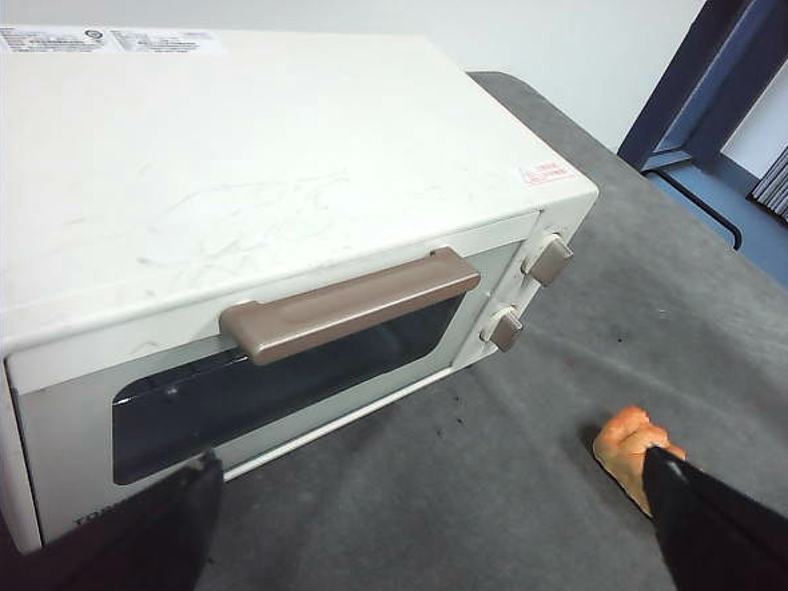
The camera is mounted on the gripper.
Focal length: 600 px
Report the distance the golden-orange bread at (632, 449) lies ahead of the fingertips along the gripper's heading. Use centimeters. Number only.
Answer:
32.4
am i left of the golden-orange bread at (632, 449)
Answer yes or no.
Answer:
yes
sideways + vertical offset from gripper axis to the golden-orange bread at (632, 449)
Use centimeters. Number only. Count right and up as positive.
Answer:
16.0, -20.1
